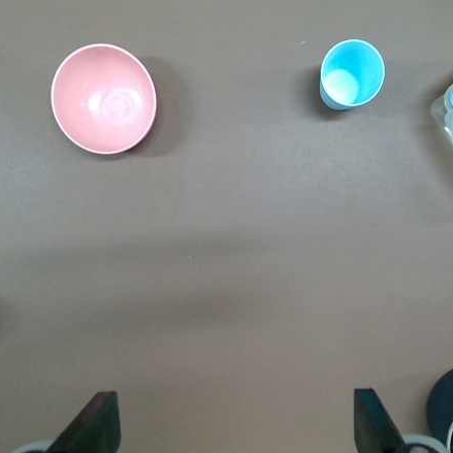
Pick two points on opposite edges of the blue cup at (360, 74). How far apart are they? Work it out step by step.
Real size: about 8.3 cm
Edge pixels: (320, 74), (384, 74)
Size in pixels = 384 - 320 = 64 px
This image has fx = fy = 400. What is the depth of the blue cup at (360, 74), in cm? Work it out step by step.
Depth = focal length * real size / size in pixels = 400 * 8.3 / 64 = 51.9 cm
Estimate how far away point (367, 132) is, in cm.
56.1
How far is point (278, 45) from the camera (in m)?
0.543
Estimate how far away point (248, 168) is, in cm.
56.8
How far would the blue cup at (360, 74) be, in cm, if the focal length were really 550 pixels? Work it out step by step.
Depth = focal length * real size / size in pixels = 550 * 8.3 / 64 = 71.3 cm
